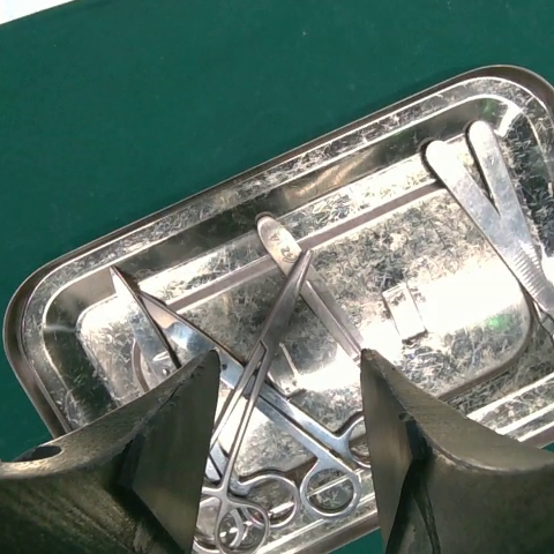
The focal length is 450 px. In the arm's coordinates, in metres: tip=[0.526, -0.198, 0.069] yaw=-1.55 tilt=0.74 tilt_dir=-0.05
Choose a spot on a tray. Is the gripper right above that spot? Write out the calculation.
Tray: pixel (414, 274)
Spot straight below the gripper: (288, 326)
Error right in the image ≈ 0.055 m
Error up in the image ≈ 0.023 m
Image right, in the arm's axes = (cos(yaw), sin(yaw)) = (cos(-1.55), sin(-1.55)) = (0.021, -1.000)
Image up, in the arm's axes = (-sin(yaw), cos(yaw)) = (1.000, 0.021)
Move = error right · image right + error up · image up = 0.055 · (0.021, -1.000) + 0.023 · (1.000, 0.021) = (0.024, -0.055) m
New position = tip + move = (0.526, -0.198) + (0.024, -0.055) = (0.550, -0.253) m
Distance to move = √(0.024² + (-0.055)²) = 0.060 m
Lined up (within 0.02 m)? 0.060 ≥ 0.02, so no
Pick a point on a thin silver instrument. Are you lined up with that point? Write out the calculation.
Thin silver instrument: pixel (501, 222)
Spot straight below the gripper: (288, 326)
Error right in the image ≈ 0.093 m
Error up in the image ≈ 0.045 m
Image right, in the arm's axes = (cos(yaw), sin(yaw)) = (cos(-1.55), sin(-1.55)) = (0.021, -1.000)
Image up, in the arm's axes = (-sin(yaw), cos(yaw)) = (1.000, 0.021)
Move = error right · image right + error up · image up = 0.093 · (0.021, -1.000) + 0.045 · (1.000, 0.021) = (0.047, -0.092) m
New position = tip + move = (0.526, -0.198) + (0.047, -0.092) = (0.573, -0.290) m
Distance to move = √(0.047² + (-0.092)²) = 0.103 m
Lined up (within 0.02 m)? 0.103 ≥ 0.02, so no
